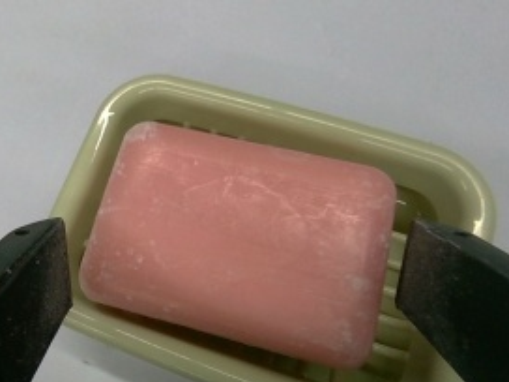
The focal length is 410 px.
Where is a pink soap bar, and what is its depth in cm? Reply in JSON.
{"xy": [236, 251], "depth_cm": 10.3}
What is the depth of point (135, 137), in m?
0.115
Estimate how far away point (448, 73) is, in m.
0.157
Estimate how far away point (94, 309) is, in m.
0.116
